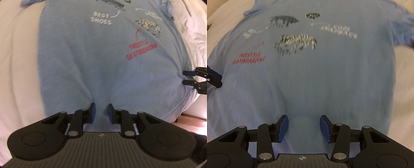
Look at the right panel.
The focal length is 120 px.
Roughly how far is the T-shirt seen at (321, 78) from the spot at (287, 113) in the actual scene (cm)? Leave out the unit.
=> 6.5
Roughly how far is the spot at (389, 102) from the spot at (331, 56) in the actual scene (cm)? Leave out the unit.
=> 11.0
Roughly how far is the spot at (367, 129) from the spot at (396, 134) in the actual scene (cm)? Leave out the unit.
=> 8.0
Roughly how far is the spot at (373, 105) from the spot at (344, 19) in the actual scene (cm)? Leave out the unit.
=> 20.8
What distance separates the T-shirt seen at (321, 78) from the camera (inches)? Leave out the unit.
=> 6.6
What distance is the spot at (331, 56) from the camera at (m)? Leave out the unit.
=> 0.186
